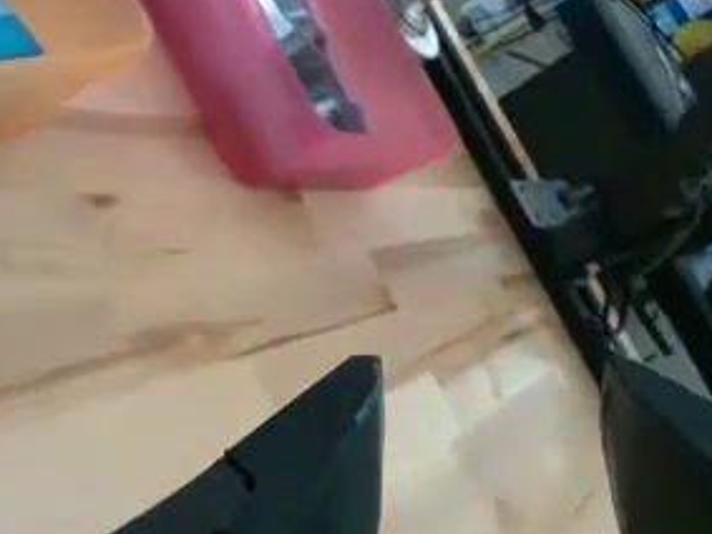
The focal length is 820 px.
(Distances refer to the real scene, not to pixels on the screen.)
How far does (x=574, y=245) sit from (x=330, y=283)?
355mm

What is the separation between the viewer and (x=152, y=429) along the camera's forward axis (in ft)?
1.116

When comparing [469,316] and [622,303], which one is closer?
[469,316]

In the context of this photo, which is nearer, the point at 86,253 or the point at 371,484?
the point at 371,484

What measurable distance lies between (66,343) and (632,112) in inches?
45.83

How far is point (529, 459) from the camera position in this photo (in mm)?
570

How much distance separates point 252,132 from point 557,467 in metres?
0.335

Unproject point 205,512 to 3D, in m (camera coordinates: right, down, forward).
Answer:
(-0.012, 0.019, 0.066)

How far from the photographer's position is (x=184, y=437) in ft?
1.151

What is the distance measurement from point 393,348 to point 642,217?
348mm

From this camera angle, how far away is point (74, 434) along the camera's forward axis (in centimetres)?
31.3

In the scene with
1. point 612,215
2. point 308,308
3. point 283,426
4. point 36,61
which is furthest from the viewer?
point 612,215

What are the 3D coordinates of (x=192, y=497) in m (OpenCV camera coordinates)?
(-0.013, 0.019, 0.069)

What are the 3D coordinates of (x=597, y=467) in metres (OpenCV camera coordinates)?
(0.199, 0.164, 0.655)

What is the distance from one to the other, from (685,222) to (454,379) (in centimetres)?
32.8

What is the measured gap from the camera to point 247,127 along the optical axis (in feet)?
1.512

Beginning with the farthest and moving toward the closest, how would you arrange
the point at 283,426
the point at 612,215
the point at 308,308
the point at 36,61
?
the point at 612,215 > the point at 308,308 > the point at 36,61 > the point at 283,426

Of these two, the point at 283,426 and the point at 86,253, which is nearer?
the point at 283,426

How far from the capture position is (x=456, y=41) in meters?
0.922

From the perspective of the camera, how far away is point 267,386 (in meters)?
0.405

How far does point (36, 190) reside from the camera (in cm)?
35.7

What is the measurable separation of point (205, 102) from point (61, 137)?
10.7 centimetres

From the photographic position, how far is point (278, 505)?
67mm
